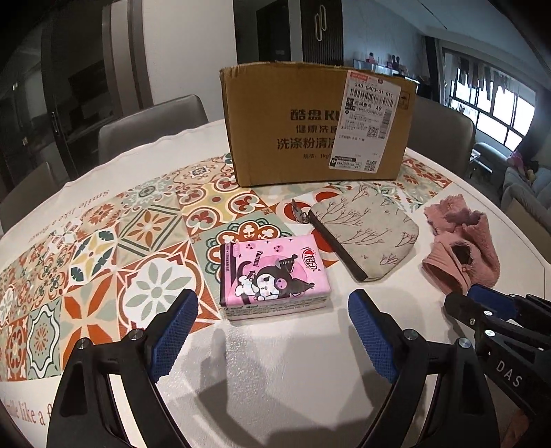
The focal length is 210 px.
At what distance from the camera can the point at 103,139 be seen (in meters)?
0.449

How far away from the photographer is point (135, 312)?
142 mm

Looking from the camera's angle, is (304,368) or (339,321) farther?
(339,321)

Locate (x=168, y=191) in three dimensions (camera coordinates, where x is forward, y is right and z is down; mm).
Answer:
(278, -151, -63)

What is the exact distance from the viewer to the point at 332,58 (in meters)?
1.951

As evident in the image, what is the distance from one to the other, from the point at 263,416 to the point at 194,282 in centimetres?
11.7

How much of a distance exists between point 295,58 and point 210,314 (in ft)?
9.505

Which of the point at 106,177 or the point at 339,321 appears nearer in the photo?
the point at 339,321

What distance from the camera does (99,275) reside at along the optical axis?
169 millimetres

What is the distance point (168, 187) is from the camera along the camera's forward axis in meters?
0.287

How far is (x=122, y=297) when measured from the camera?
0.152 m

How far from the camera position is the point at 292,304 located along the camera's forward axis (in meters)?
0.132

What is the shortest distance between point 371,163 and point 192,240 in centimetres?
23.8

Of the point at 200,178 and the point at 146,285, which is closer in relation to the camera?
the point at 146,285

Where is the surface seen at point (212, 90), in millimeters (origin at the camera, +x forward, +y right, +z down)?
(1125, -396, -955)

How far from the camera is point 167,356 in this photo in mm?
69

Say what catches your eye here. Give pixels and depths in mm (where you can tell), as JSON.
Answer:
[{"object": "pink cartoon tissue pack", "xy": [274, 276], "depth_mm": 133}, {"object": "pink fuzzy glove", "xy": [461, 248]}, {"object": "grey floral zip pouch", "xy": [365, 227], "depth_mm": 182}, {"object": "brown cardboard box", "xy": [317, 128], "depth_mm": 211}]

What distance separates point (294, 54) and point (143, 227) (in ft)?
9.290
